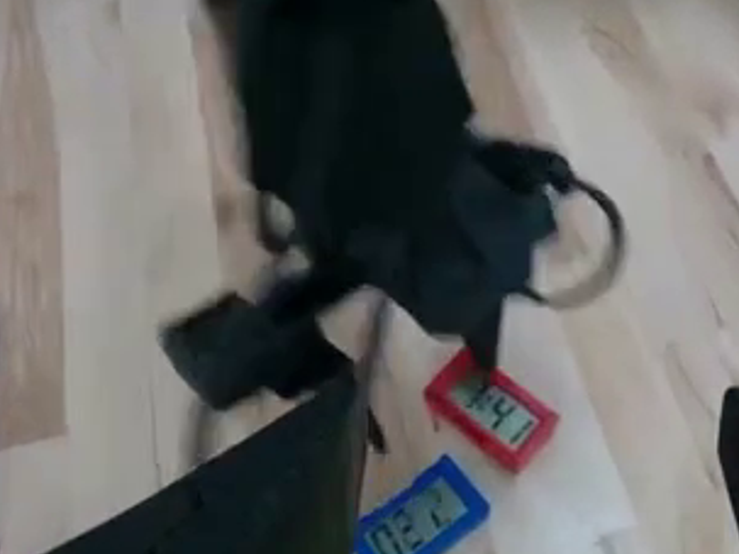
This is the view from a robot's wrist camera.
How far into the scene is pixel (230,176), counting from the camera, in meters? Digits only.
0.496
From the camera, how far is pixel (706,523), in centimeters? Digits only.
36.4
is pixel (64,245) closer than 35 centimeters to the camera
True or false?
false
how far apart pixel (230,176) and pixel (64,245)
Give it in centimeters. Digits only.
10.1
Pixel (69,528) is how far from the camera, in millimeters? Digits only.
393
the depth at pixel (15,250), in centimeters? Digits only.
48.1
